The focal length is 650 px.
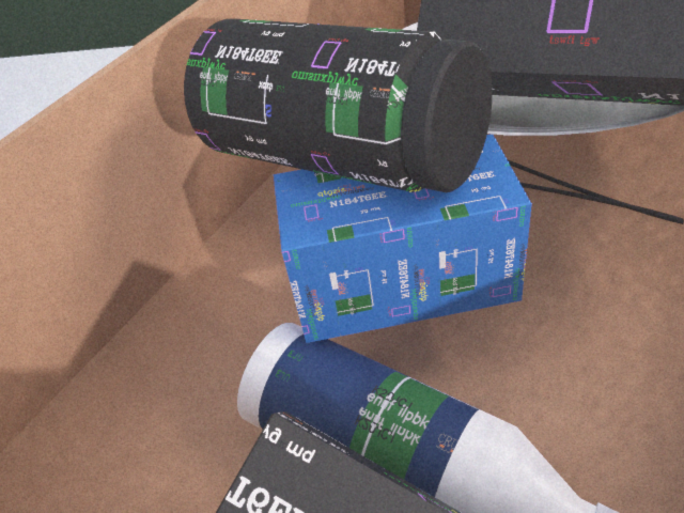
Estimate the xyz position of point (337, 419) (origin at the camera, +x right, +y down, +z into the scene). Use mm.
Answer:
(-2, 85, 338)

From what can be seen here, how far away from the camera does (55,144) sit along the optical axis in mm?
364

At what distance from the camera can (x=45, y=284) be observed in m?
0.393

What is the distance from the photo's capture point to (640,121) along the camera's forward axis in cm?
34.9

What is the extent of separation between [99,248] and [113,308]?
0.051m

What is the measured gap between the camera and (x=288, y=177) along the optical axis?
35.7 cm

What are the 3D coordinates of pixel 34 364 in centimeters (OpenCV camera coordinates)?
(-19.0, 6.7, 40.7)

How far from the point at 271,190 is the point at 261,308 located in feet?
0.405

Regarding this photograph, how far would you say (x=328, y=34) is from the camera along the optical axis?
31.5 cm

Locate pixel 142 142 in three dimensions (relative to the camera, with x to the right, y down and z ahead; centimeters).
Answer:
(-12.8, -7.3, 42.0)

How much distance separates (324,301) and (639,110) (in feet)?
0.746

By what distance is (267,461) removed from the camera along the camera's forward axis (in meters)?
0.248

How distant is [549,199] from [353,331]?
232 millimetres

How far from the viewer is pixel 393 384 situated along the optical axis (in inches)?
13.60

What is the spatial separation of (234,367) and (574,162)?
322 mm

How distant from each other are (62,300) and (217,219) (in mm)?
144

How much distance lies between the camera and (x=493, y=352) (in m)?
0.424

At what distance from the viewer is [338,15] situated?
1.854 ft
